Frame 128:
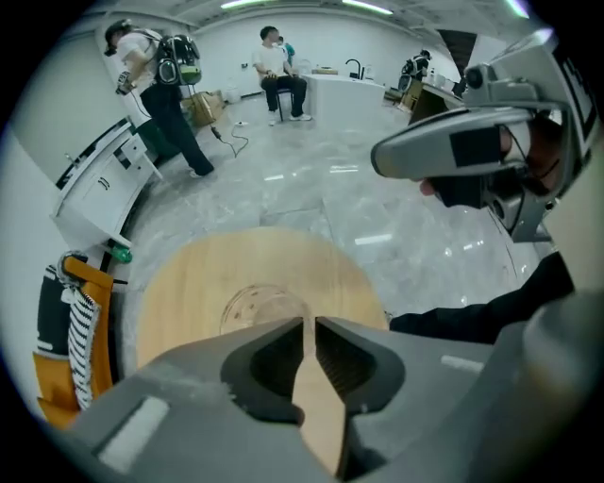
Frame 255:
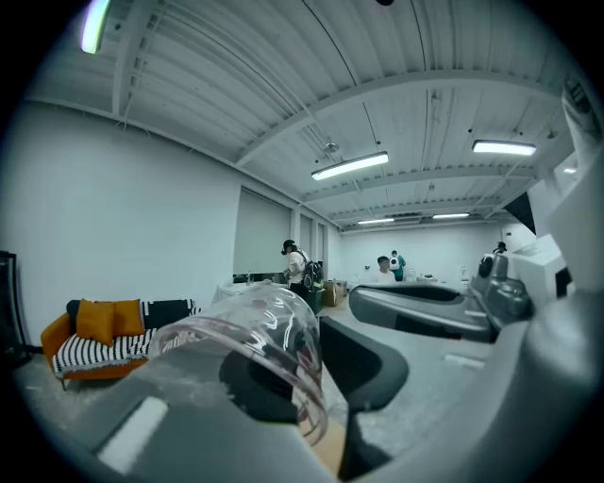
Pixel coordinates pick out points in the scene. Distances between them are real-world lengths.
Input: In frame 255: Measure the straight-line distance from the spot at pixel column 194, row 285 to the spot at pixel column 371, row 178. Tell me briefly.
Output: My estimate is 3.363 metres.
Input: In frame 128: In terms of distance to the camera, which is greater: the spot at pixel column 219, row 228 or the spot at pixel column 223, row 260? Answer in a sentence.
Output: The more distant is the spot at pixel column 219, row 228.
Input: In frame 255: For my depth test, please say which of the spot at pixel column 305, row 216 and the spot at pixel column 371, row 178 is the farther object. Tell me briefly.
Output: The spot at pixel column 305, row 216 lies farther out.
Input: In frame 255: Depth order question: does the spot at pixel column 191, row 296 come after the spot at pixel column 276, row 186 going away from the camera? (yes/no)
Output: no
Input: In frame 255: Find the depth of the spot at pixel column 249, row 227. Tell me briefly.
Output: I'd say 2.418 metres.
